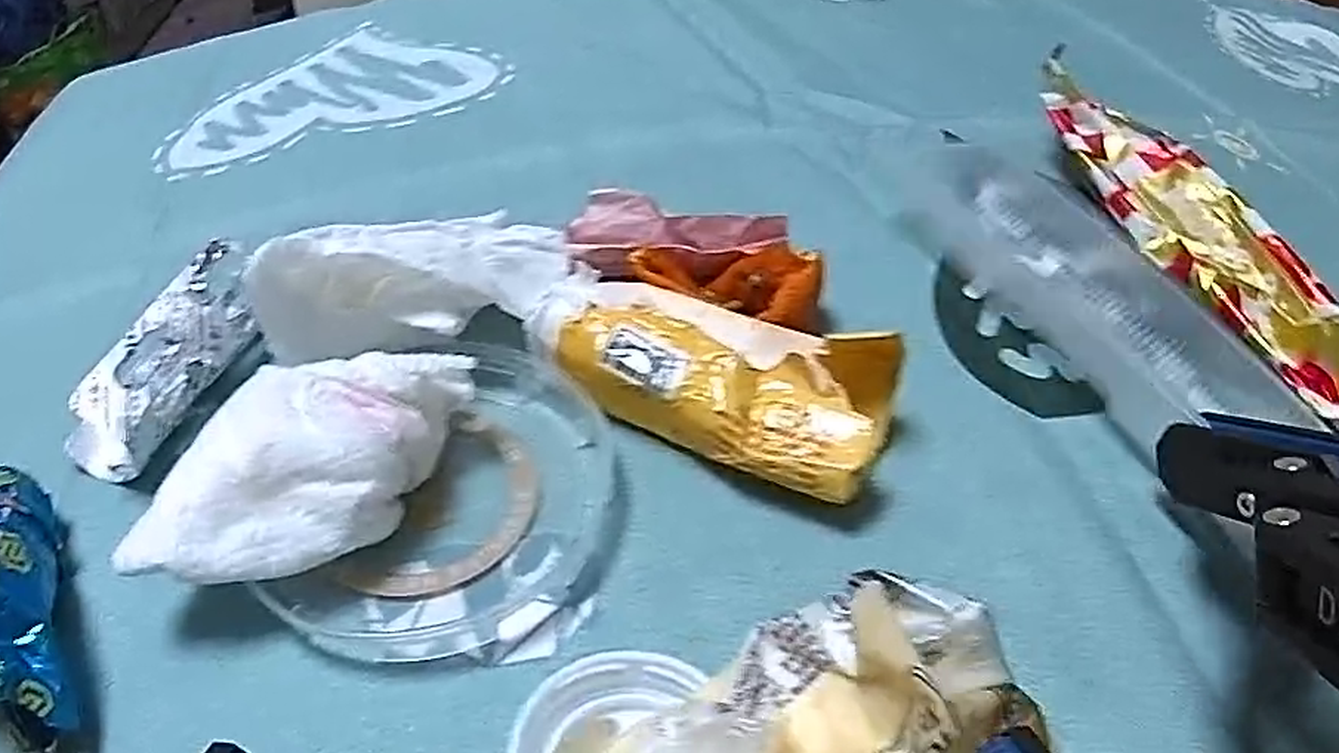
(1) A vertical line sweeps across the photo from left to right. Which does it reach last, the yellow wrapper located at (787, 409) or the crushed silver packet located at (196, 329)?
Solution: The yellow wrapper
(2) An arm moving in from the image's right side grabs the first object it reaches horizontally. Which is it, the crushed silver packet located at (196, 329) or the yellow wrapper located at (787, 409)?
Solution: The yellow wrapper
